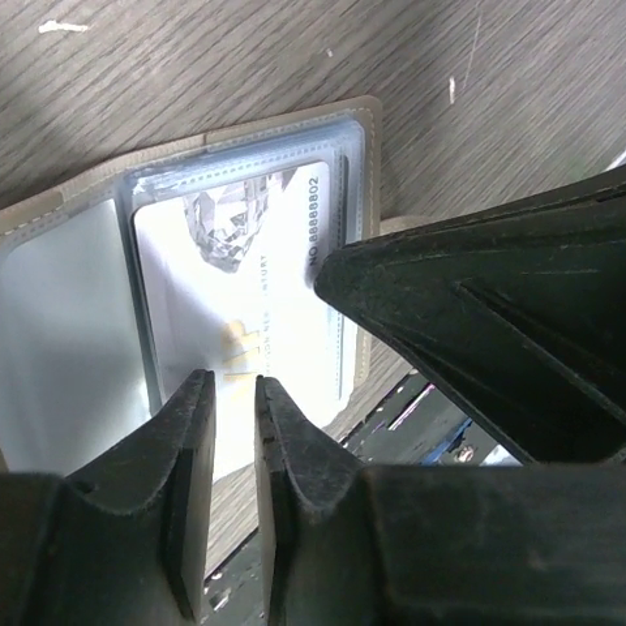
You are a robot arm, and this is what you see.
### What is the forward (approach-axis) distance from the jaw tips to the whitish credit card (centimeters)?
2.9 cm

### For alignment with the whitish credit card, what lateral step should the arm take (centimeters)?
right by 0.1 cm

